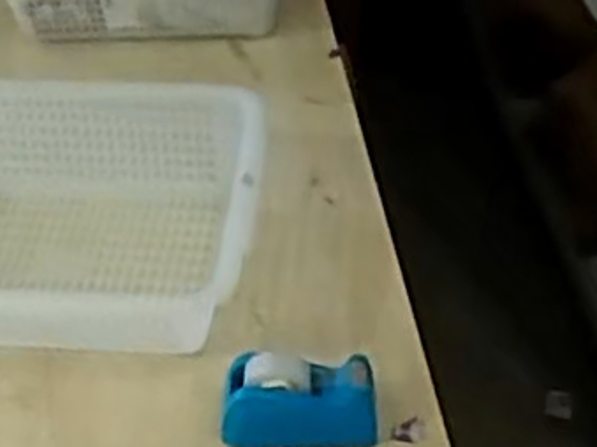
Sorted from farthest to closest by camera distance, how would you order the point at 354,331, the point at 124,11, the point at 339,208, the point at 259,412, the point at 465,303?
1. the point at 465,303
2. the point at 124,11
3. the point at 339,208
4. the point at 354,331
5. the point at 259,412

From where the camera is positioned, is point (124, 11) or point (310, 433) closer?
point (310, 433)

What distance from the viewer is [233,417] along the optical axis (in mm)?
792

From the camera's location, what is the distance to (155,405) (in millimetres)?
844

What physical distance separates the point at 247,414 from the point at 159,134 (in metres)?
0.317

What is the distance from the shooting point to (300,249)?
3.160ft

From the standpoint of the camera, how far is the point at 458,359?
1821mm

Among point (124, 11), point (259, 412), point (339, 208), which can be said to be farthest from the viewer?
point (124, 11)

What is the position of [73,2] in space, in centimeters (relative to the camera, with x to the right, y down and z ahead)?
(-24.6, -24.1, 116.4)

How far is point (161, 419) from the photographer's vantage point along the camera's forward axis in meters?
0.833

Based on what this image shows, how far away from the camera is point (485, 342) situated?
1.867 metres

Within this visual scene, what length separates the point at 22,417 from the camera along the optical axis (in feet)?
2.696

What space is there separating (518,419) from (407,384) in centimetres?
97.6

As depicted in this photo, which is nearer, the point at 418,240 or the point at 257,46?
the point at 257,46

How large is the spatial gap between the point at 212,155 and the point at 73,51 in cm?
31.0

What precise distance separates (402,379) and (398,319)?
0.067 metres

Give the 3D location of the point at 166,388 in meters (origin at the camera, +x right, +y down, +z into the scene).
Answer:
(-0.106, 0.132, 0.856)

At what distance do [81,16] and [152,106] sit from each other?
0.258m

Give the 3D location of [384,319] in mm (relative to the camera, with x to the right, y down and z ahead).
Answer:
(73, 81, 913)

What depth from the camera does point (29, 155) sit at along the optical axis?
101.4 centimetres

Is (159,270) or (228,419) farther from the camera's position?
(159,270)

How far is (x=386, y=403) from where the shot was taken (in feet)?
2.785

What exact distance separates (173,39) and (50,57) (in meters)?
0.143
